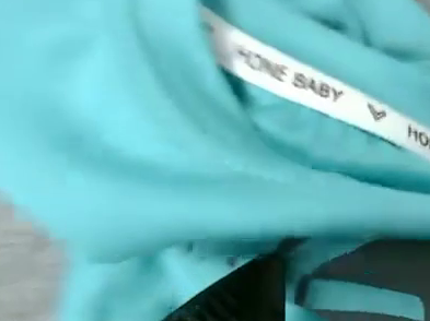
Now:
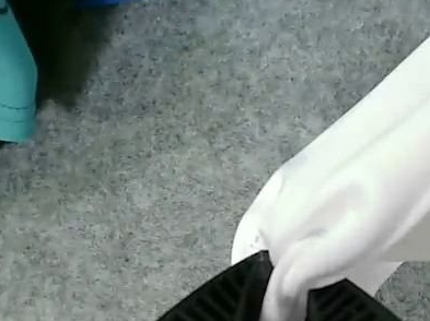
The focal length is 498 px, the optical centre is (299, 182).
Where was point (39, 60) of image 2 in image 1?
out of view
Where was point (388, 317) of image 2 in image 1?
on the gripper
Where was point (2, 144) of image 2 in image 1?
out of view
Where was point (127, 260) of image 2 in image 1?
out of view
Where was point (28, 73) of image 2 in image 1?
out of view
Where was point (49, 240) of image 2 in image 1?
out of view
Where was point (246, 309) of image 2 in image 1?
on the gripper
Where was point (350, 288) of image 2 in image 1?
on the gripper
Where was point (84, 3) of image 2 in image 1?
out of view
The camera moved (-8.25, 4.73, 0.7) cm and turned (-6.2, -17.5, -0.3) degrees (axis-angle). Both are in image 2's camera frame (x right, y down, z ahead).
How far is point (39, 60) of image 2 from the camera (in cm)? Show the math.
In image 1: out of view, so can't triangulate
Depth by eye ~ 20.8 cm
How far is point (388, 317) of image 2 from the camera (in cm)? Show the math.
In image 1: it moves with the camera, so can't triangulate
Depth by eye ~ 10.4 cm
